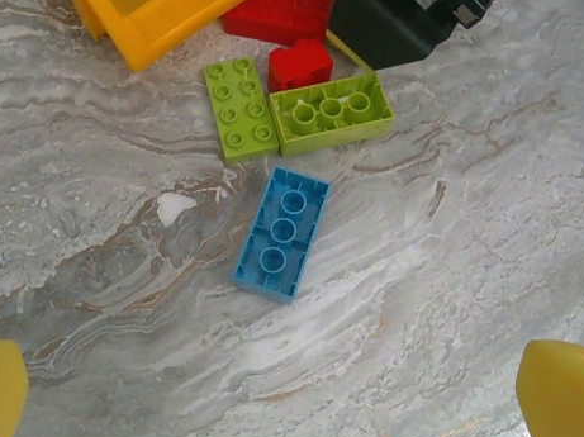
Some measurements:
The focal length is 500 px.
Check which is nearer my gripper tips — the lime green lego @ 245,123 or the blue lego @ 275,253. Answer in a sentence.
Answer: Checking the lime green lego @ 245,123 against the blue lego @ 275,253, the one nearer my gripper is the blue lego.
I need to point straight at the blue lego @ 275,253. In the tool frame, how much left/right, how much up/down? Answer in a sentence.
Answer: To line the gripper up with the blue lego @ 275,253 in its own frame, it should move 3 millimetres right and 68 millimetres down.
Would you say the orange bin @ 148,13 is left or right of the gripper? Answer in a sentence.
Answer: To center on the orange bin @ 148,13, the arm must translate left.
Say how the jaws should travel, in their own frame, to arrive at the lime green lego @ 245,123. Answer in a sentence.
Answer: Using the gripper's own axes, the move from the fingertips to the lime green lego @ 245,123 is 14 millimetres left, 22 millimetres down and 204 millimetres forward.
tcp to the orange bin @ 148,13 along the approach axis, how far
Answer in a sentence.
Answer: In the pointing direction, the distance still to close between the jaws and the orange bin @ 148,13 is 215 millimetres.
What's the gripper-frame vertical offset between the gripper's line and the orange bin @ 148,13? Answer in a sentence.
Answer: The gripper's vertical error to the orange bin @ 148,13, expressed in its own frame, is 38 millimetres up.
